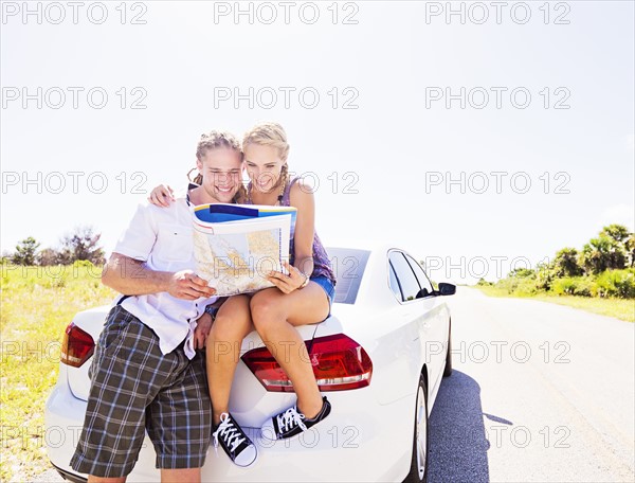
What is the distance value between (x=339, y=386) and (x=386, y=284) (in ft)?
3.17

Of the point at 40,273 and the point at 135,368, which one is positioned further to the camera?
the point at 40,273

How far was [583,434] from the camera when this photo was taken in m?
4.00

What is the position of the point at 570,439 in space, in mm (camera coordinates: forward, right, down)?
(3898, 2116, 1648)

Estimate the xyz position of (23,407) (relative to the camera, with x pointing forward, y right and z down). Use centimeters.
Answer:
(420, -264, 149)

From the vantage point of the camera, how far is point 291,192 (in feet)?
7.36

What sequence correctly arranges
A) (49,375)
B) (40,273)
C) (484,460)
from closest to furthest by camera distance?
(484,460)
(49,375)
(40,273)

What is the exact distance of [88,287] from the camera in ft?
41.8

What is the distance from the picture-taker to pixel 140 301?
1990mm

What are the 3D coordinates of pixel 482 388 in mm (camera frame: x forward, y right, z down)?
(5496, 1937, 1725)

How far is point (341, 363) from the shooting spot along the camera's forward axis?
202cm

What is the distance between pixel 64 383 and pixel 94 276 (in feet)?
45.6

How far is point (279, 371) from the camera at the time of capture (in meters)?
2.00

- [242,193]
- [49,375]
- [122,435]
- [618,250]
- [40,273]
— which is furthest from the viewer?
[618,250]

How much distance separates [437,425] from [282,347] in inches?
106

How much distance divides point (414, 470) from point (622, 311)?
16773mm

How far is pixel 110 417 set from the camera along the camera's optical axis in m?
1.82

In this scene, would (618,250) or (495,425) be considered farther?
(618,250)

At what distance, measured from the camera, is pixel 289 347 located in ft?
6.37

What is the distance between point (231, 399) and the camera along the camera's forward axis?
2025mm

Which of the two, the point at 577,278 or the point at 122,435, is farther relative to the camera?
the point at 577,278

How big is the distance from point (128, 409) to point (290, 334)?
0.69 m

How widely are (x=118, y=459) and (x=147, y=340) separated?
0.46 meters
